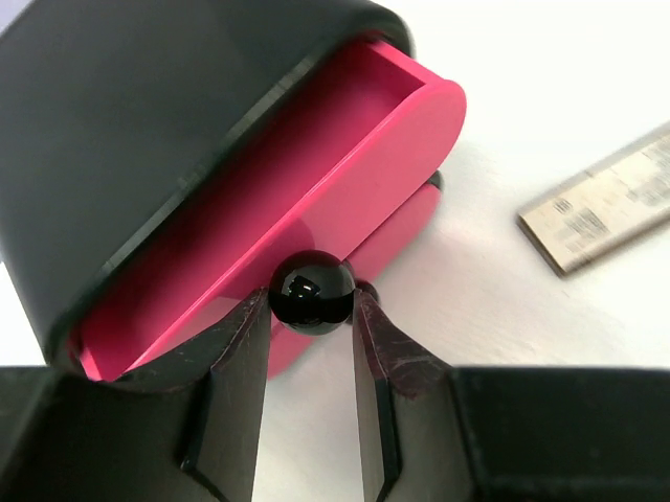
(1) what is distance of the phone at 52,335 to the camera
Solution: not in the image
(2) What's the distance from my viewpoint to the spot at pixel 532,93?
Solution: 0.304 m
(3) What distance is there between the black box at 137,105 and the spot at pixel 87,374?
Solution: 0.109 m
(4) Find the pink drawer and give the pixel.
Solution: 351,183
